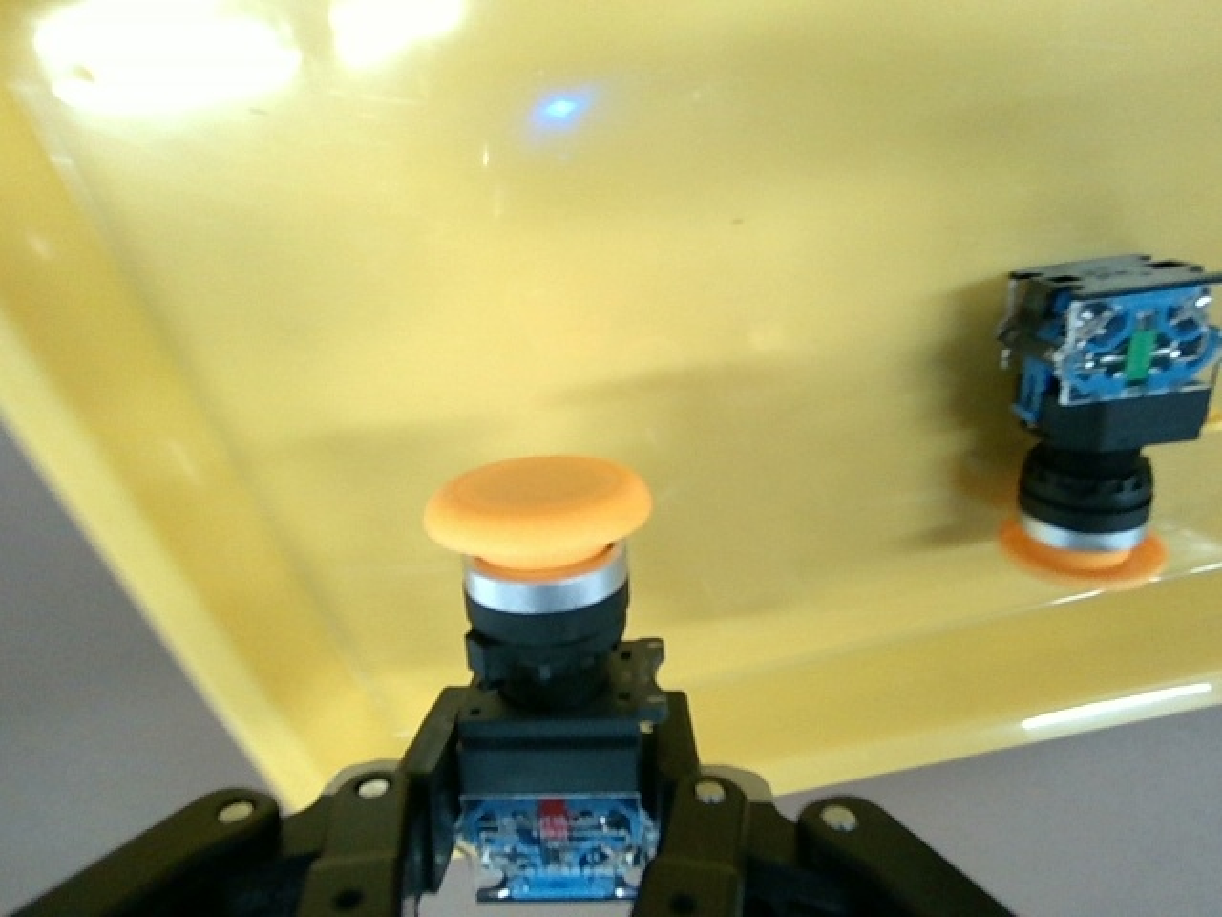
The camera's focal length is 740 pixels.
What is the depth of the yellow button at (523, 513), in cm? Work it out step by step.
Actual size ≈ 4.2 cm
Edge pixels: (424, 520), (649, 506)
Size in the image = sqrt((649 - 424)^2 + (520 - 506)^2) = 225 px
Distance from the camera = focal length * actual size / size in the image = 740 * 4.2 / 225 = 13.8 cm
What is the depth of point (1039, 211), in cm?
17.3
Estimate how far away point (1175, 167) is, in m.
0.169
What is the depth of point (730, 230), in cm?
17.2
